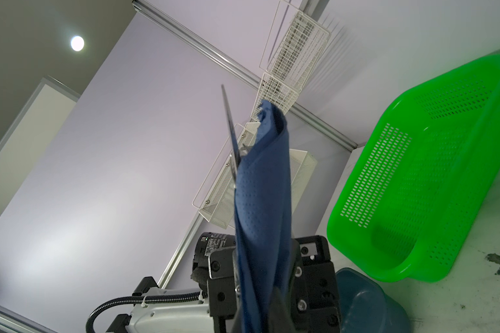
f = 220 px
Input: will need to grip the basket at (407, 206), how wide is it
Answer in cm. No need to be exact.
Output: 25 centimeters
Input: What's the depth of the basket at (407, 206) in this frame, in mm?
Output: 465 millimeters
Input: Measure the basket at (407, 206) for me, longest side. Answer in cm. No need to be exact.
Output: 37 centimeters
